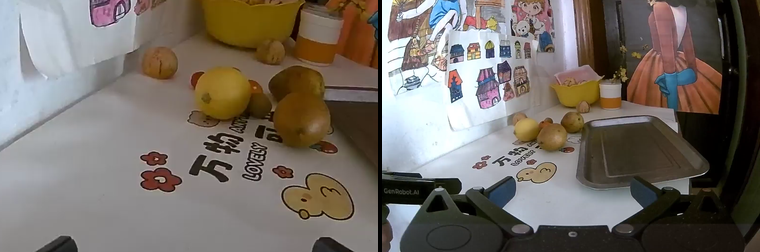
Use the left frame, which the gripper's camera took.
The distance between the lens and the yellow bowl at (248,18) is 59 cm.
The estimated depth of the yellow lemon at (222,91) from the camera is 35 cm.
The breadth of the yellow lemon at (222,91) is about 6 cm.
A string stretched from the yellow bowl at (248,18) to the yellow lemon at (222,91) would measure 30 cm.
